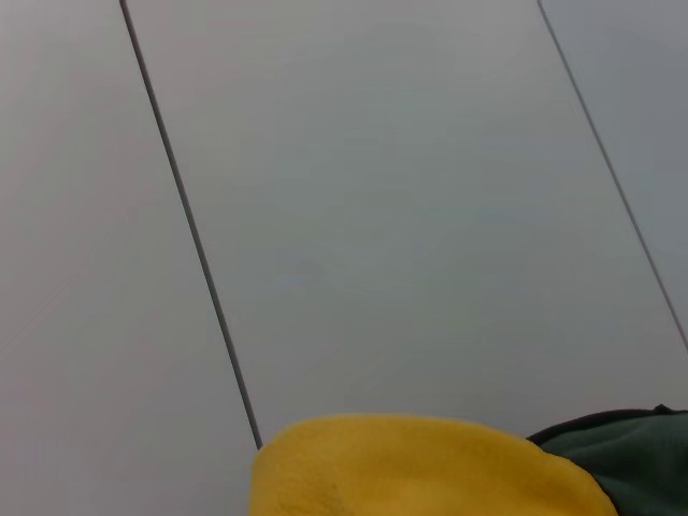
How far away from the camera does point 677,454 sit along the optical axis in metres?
0.351

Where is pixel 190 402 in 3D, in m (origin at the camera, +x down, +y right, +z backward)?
(0.082, -0.085, -0.381)

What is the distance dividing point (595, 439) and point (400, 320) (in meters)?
0.140

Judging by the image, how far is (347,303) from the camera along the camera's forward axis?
438 mm

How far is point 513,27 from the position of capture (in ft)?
1.940

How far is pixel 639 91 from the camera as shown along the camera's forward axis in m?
0.641

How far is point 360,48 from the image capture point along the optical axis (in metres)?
0.510

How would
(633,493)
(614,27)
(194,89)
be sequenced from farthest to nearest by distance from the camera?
(614,27) → (194,89) → (633,493)

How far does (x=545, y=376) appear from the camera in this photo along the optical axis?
0.486 metres

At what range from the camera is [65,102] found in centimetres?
40.2

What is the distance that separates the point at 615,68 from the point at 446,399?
390 millimetres

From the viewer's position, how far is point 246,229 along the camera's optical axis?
42.5 cm

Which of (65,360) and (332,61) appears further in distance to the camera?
(332,61)

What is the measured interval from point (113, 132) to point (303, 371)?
0.190 metres

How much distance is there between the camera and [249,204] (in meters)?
0.431

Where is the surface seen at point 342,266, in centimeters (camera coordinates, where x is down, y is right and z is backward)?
(0.3, 0.4, -44.5)

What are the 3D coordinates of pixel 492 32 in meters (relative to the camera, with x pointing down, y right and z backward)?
(-0.200, 0.136, -0.578)

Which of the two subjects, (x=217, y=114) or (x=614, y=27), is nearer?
(x=217, y=114)

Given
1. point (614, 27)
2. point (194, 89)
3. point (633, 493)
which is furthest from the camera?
point (614, 27)

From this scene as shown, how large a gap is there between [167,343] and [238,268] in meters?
0.065

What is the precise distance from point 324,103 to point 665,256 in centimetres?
33.4

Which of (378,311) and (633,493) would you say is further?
(378,311)

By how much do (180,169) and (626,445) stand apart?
313mm
